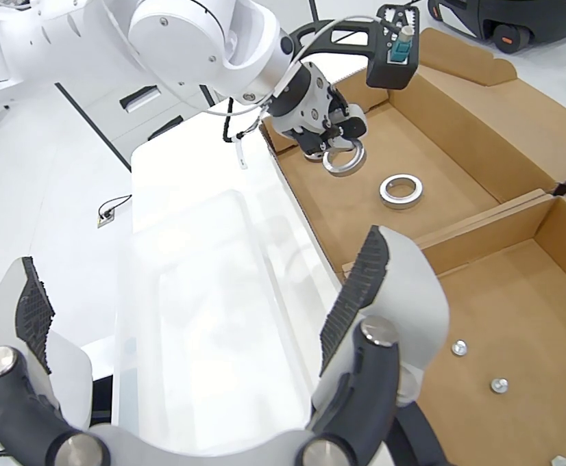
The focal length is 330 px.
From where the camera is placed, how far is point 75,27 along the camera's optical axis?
8.98 inches

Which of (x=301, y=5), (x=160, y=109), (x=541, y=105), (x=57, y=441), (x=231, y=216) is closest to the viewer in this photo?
(x=57, y=441)

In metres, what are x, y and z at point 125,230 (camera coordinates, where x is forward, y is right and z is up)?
(1.638, -0.856, 0.013)

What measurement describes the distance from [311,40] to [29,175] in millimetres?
3004

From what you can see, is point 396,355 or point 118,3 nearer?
point 396,355

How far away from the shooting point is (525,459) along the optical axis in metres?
0.29

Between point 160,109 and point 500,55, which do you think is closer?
point 160,109

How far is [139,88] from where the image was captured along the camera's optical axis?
0.94 m

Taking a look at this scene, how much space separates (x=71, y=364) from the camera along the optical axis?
17.47 inches

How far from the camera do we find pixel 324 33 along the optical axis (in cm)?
30.1

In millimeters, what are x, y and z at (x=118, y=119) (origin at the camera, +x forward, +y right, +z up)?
(965, -528, 365)

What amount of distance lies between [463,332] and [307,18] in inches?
36.92

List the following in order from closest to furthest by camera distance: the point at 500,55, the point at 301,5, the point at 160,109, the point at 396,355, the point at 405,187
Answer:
1. the point at 396,355
2. the point at 405,187
3. the point at 301,5
4. the point at 160,109
5. the point at 500,55

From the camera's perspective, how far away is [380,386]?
0.237ft

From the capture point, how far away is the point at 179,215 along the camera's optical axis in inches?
23.03

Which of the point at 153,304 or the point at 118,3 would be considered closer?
the point at 118,3

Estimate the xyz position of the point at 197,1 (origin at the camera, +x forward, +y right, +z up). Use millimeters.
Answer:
(225, -61, 166)

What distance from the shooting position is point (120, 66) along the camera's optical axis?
259 millimetres

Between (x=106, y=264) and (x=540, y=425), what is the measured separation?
1.68 meters

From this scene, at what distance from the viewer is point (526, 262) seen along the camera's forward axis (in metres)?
0.39

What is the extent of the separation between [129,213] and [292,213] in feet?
4.88

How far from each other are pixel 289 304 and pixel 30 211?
8.055ft

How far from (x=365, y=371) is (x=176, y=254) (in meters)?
0.50
